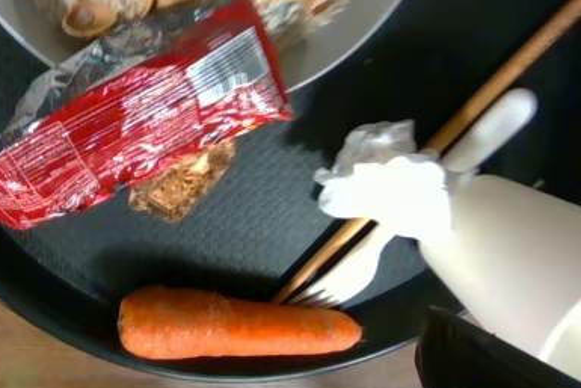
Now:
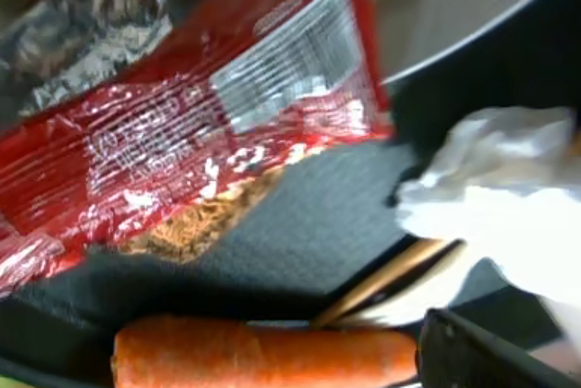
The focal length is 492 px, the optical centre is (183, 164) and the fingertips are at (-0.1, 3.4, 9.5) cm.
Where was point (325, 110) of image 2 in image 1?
[250, 96]
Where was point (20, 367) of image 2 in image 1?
[51, 321]
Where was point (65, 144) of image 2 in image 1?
[112, 101]
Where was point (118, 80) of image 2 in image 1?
[141, 65]
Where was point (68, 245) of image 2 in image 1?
[102, 184]
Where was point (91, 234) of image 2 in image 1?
[117, 176]
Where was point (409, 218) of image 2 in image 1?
[329, 203]
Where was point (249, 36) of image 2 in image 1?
[205, 50]
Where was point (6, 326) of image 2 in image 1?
[42, 288]
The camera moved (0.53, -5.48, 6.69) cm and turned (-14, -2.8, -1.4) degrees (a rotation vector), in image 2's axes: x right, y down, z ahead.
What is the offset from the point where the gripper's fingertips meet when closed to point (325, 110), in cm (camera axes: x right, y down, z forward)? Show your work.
Match in image 1: (250, 96)
Lens distortion: small
Without the rotation = (250, 96) rotated by (14, 2.8, 1.4) degrees = (283, -32)
Parallax in y = -32 - 110 = -142 px
Pixels from centre = -32 - 164 = -196 px
Depth = (focal length * move down - pixels from centre * move ahead) / parallax = (492 * (-5.48) - (-196) * 6.69) / (-142) = (-2696.16 - (-1311.24)) / (-142) = -1384.92 / (-142) = 9.8 cm
Right of the camera = (x - centre x) * depth / focal length = (325 - 183) * 9.8 / 492 = 2.8 cm
Down from the camera = (y - centre y) * depth / focal length = (110 - 164) * 9.8 / 492 = -1.1 cm
Offset = (right, down, depth) - fingertips = (2.8, -1.1, 9.8) - (-0.1, 3.4, 9.5) = (2.9, -4.5, 0.3) cm
Is that point where the fingertips would close? no
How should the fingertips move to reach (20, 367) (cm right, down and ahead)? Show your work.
Match in image 1: (51, 321)
Lens distortion: small
Without the rotation = (51, 321) rotated by (14, 2.8, 1.4) degrees = (80, 192)
Parallax in y = 192 - 367 = -175 px
Pixels from centre = 192 - 164 = 28 px
Depth = (focal length * move down - pixels from centre * move ahead) / parallax = (492 * (-5.48) - 28 * 6.69) / (-175) = (-2696.16 - 187.32) / (-175) = -2883.48 / (-175) = 16.5 cm
Right of the camera = (x - centre x) * depth / focal length = (20 - 183) * 16.5 / 492 = -5.5 cm
Down from the camera = (y - centre y) * depth / focal length = (367 - 164) * 16.5 / 492 = 6.8 cm
Offset = (right, down, depth) - fingertips = (-5.5, 6.8, 16.5) - (-0.1, 3.4, 9.5) = (-5.4, 3.4, 7.0) cm
Is that point where the fingertips would close? no
